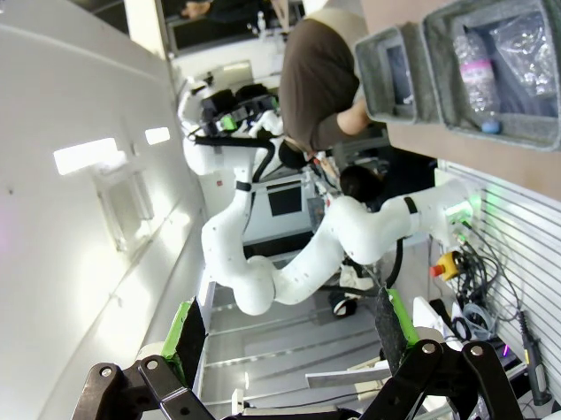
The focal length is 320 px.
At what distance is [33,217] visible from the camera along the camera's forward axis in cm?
158.7

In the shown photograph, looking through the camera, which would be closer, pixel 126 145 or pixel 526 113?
pixel 526 113

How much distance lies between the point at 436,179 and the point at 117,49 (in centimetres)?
387.8

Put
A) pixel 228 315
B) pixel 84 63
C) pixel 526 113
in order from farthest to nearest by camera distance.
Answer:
1. pixel 228 315
2. pixel 84 63
3. pixel 526 113

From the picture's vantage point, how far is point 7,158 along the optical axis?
139.1cm

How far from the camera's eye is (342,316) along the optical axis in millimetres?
4438

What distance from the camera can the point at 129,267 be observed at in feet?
9.066

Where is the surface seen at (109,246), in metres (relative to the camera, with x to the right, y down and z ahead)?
(-1.455, 0.300, 2.477)

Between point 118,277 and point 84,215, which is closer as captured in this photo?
point 84,215

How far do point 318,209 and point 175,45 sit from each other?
16.021 ft

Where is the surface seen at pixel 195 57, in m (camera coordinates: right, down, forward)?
(-1.633, -2.962, 5.672)

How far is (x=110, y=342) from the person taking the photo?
207.8cm

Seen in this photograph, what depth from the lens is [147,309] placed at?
2.862 meters

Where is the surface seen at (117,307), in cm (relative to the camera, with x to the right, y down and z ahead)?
(-134.0, 79.0, 234.0)

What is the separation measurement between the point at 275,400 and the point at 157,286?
1.830 metres

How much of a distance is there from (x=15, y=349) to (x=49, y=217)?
3.019ft

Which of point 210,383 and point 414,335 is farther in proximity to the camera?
point 210,383

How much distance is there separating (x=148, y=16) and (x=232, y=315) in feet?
18.454

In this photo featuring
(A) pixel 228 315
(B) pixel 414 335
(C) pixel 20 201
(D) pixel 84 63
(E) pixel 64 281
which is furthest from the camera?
(A) pixel 228 315

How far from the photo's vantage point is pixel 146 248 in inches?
126.96

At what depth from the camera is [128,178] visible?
3.098m

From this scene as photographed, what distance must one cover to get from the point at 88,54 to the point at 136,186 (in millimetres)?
1511

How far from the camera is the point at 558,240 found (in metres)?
0.489
